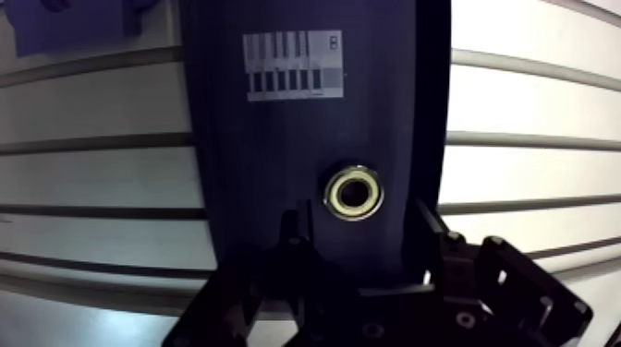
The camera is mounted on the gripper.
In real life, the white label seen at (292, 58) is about 50 mm long.
